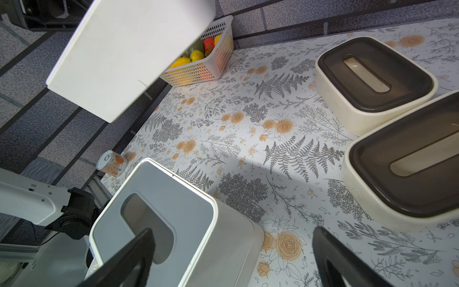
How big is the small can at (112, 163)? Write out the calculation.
Actual size ~ 9.0 cm
Opposite edges: (100, 157), (124, 169)
Apparent size = sqrt((124 - 100)**2 + (169 - 157)**2) = 27 px
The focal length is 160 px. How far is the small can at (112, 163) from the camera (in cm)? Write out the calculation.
Distance = focal length * actual size / apparent size = 160 * 9.0 / 27 = 53.3 cm
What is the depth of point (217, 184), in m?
0.39
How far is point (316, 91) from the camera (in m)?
0.40
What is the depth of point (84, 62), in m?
0.14
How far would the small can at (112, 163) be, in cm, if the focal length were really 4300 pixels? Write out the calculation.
Distance = focal length * actual size / apparent size = 4300 * 9.0 / 27 = 1433.3 cm
